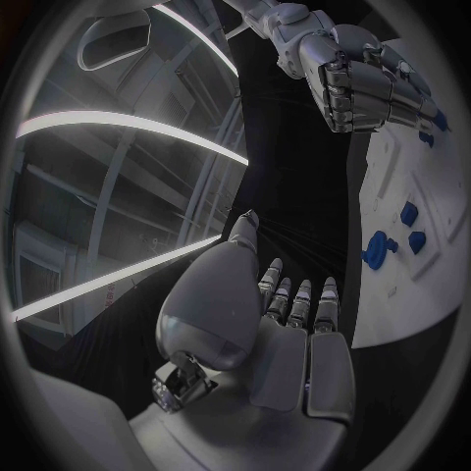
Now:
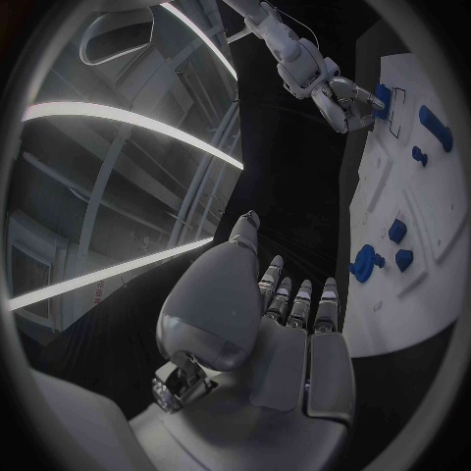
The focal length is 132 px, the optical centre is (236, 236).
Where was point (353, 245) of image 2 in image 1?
[365, 233]
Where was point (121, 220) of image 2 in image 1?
[129, 223]
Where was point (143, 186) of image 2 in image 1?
[150, 189]
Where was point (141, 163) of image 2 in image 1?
[146, 166]
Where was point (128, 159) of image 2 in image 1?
[133, 163]
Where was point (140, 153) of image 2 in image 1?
[145, 156]
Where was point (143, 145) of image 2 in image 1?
[147, 148]
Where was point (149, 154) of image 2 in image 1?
[154, 156]
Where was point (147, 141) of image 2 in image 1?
[151, 144]
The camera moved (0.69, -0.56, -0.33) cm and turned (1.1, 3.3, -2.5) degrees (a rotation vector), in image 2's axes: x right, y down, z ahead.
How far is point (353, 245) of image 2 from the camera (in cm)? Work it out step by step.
Same point in image 1: (365, 233)
Lens distortion: too large to triangulate
Depth ≈ 24.6 cm
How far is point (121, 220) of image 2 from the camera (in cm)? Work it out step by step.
Same point in image 1: (129, 223)
Lens distortion: too large to triangulate
Depth ≈ 176.8 cm
